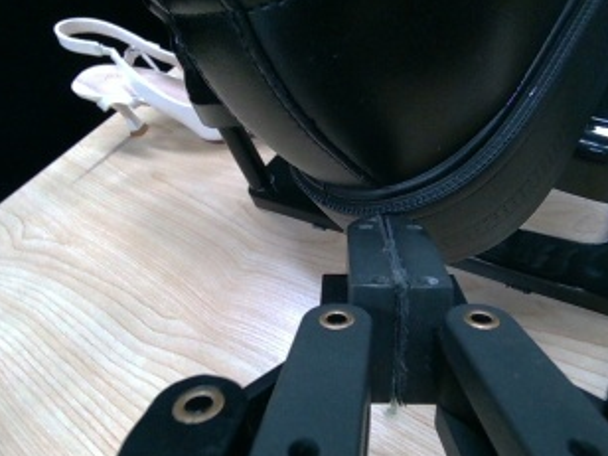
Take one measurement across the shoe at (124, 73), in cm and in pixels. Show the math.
Physical size ≈ 17.0 cm
Edge pixels: (56, 24), (214, 139)
Size in the image = sqrt((214 - 56)^2 + (139 - 24)^2) = 195 px
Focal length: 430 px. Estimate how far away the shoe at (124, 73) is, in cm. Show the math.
Depth = focal length * physical size / size in the image = 430 * 17.0 / 195 = 37.5 cm
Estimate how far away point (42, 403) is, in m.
0.254
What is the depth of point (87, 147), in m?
0.465
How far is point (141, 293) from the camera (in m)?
0.292
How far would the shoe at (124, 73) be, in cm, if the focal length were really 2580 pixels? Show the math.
Depth = focal length * physical size / size in the image = 2580 * 17.0 / 195 = 224.9 cm
